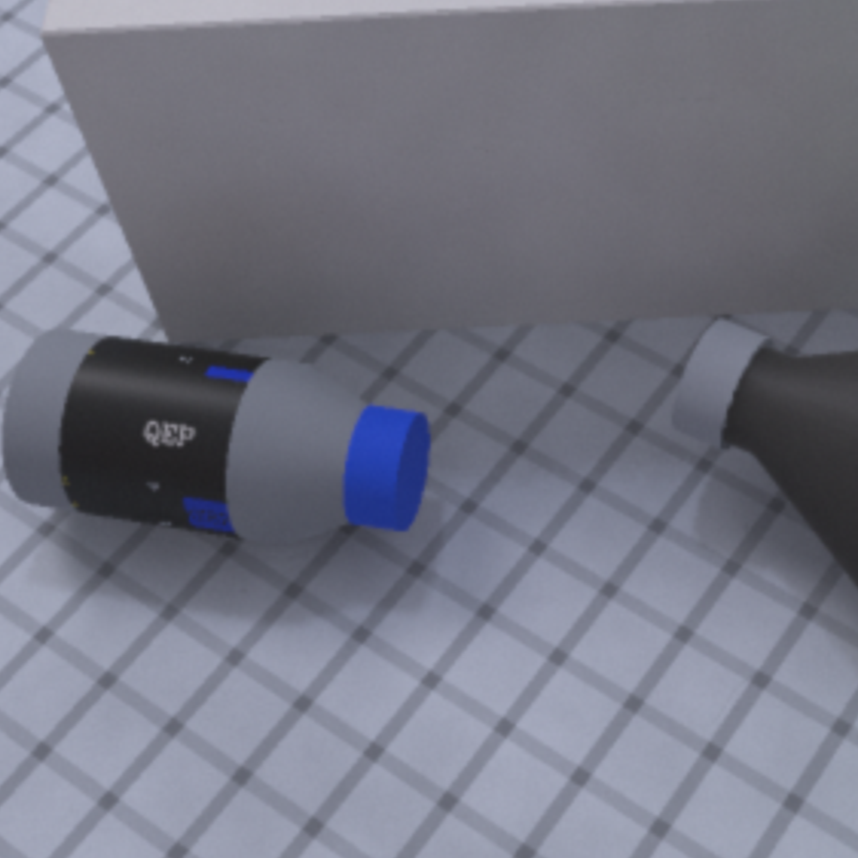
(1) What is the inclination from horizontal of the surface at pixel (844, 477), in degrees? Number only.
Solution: 57
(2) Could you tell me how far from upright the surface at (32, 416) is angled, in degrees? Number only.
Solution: 58
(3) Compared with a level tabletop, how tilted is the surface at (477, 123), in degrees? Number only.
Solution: 90
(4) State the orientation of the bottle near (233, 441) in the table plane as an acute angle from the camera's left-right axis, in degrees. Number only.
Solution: 15
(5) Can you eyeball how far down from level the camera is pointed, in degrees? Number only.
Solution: 55
